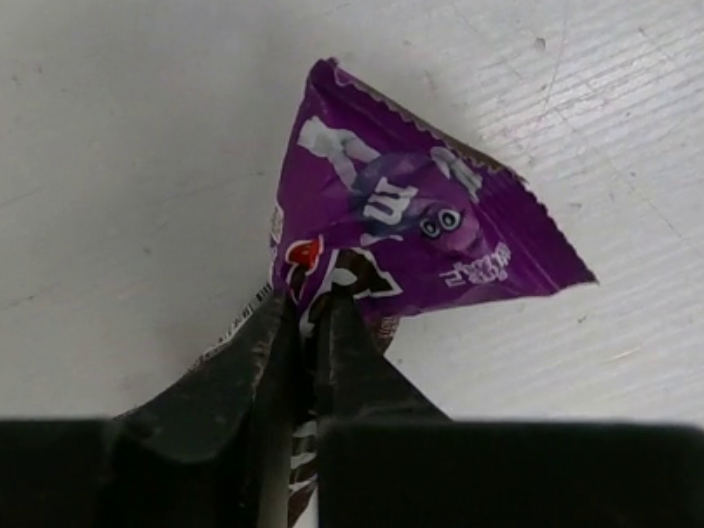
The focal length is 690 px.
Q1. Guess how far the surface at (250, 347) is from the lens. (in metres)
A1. I'd estimate 0.109 m.

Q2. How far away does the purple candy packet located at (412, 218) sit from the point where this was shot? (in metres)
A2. 0.128 m, roughly.

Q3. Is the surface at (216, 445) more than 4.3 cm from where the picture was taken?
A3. Yep

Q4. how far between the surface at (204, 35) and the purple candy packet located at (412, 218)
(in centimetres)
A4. 5.8 cm or so.

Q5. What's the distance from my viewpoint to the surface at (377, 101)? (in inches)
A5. Its depth is about 5.0 in.

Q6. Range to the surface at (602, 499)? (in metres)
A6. That's 0.032 m.

